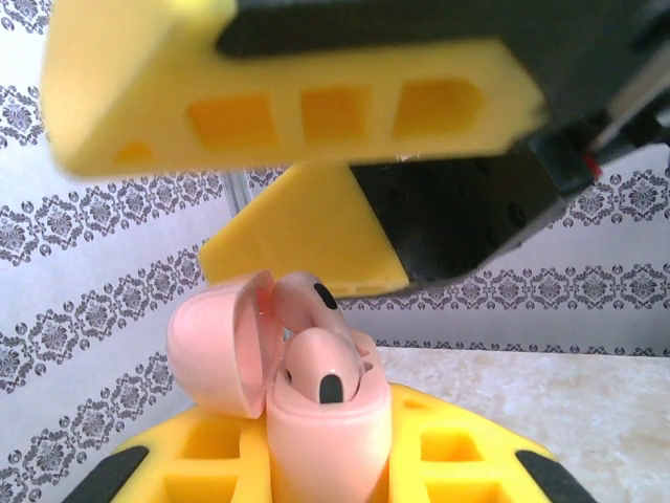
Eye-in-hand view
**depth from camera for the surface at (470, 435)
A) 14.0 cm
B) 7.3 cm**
B)

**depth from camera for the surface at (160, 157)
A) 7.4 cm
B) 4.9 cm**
B)

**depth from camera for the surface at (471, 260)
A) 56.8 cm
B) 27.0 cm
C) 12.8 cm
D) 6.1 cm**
C)

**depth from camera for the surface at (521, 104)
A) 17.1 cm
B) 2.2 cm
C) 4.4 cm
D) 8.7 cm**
C)

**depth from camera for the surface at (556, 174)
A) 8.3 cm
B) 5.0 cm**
A)

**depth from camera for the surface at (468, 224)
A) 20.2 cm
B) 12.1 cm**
B)

